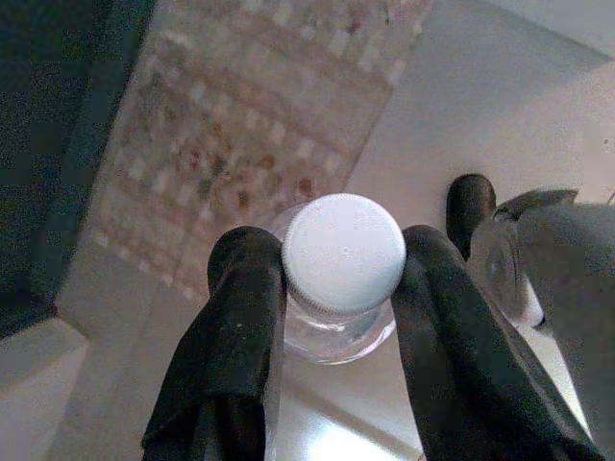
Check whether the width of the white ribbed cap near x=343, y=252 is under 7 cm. Yes.
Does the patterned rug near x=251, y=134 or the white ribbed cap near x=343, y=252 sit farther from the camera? I think the patterned rug.
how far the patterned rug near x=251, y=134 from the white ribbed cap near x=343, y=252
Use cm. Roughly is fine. The distance is about 60 cm.
